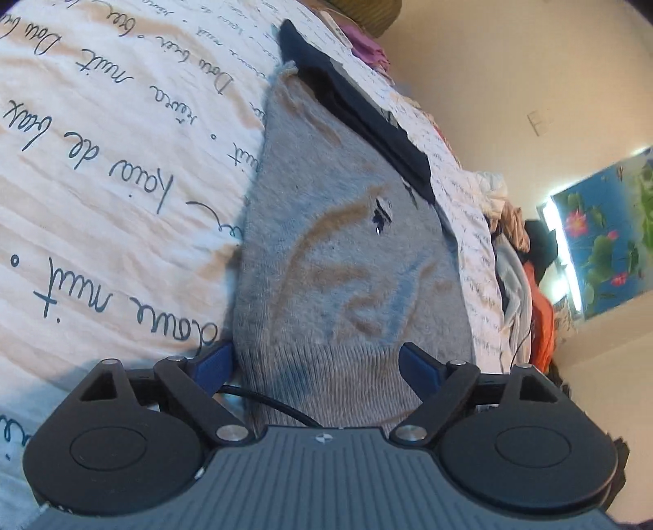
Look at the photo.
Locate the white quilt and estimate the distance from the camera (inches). (102, 163), 4.5 in
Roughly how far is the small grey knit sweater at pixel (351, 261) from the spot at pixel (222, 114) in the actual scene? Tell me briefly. About 6.1 in, straight-line.
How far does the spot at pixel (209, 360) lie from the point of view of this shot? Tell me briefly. Roughly 4.6 in.
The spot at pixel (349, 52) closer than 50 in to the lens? yes
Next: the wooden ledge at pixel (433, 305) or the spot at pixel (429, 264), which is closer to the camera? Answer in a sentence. This image doesn't seem to have a wooden ledge in it.
